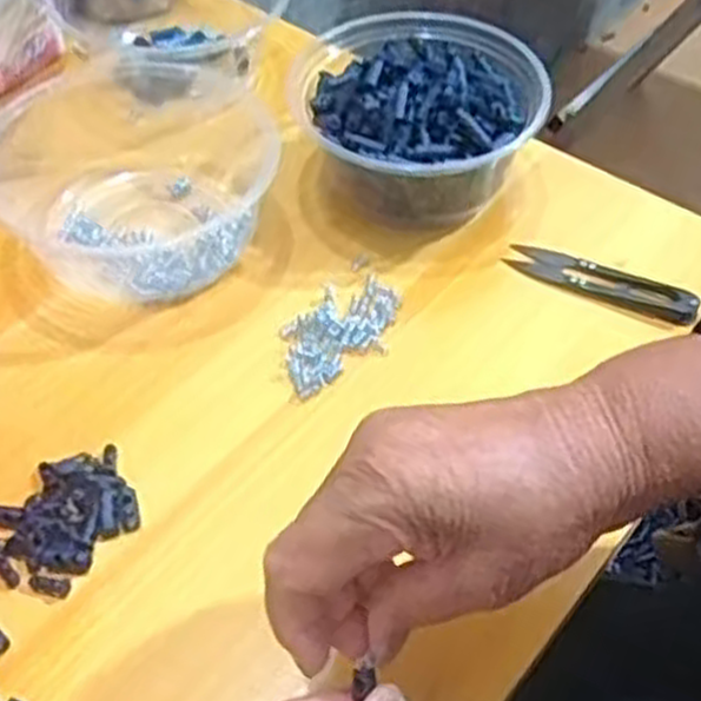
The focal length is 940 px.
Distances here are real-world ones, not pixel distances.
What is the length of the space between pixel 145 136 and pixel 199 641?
316mm

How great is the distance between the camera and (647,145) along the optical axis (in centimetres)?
129.6

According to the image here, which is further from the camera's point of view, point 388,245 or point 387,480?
point 388,245

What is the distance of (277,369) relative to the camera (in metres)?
0.46

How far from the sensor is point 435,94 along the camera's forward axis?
0.48 meters

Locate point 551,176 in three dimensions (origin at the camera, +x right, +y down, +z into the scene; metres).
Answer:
(0.116, -0.099, 0.540)

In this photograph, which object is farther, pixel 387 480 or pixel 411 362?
pixel 411 362

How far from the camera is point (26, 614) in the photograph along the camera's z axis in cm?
37.7

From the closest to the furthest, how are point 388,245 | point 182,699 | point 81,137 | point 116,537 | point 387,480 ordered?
point 387,480, point 182,699, point 116,537, point 388,245, point 81,137

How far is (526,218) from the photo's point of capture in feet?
1.70

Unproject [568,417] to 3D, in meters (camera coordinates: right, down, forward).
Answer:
(0.068, 0.021, 0.288)

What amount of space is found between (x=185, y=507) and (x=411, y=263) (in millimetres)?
175

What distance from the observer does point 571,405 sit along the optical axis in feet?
0.95

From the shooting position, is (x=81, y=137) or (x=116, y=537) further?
(x=81, y=137)

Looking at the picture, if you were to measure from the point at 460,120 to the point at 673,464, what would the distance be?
0.825 ft

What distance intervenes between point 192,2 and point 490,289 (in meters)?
0.31

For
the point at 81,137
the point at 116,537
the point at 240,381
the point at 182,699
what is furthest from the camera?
the point at 81,137

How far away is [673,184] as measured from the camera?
1282 mm

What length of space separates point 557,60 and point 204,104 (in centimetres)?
97.2

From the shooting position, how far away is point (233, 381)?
0.46 meters

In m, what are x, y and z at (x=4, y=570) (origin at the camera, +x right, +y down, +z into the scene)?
(-0.139, 0.090, 0.389)

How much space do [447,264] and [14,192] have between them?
24.0cm

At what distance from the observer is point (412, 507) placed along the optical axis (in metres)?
0.27
